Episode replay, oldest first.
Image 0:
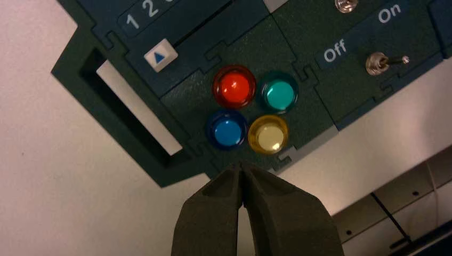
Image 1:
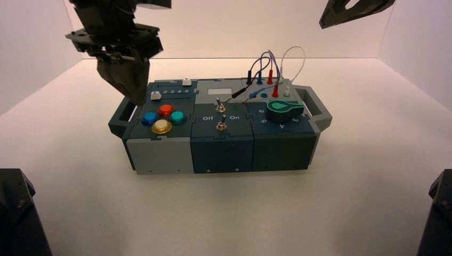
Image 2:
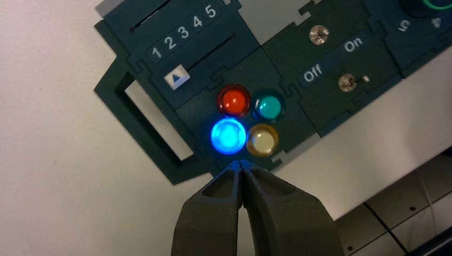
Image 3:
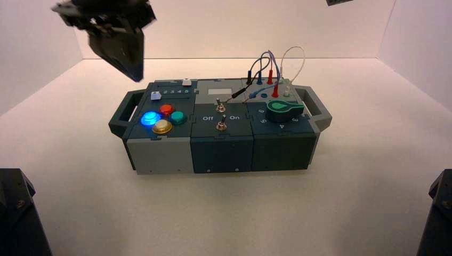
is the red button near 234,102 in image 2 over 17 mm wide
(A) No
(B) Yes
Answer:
B
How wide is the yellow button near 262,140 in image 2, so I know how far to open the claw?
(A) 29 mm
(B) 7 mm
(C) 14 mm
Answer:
A
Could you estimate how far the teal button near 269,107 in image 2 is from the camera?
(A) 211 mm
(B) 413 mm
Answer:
A
